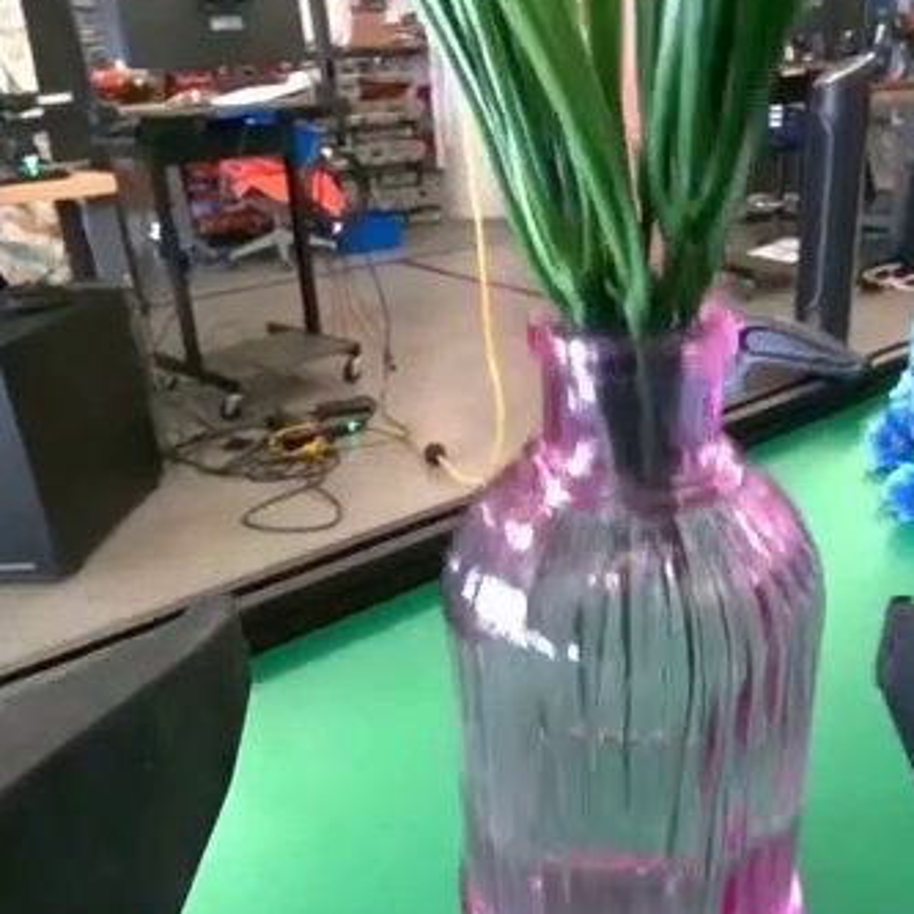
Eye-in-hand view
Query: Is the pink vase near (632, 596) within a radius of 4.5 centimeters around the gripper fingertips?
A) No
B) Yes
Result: B)
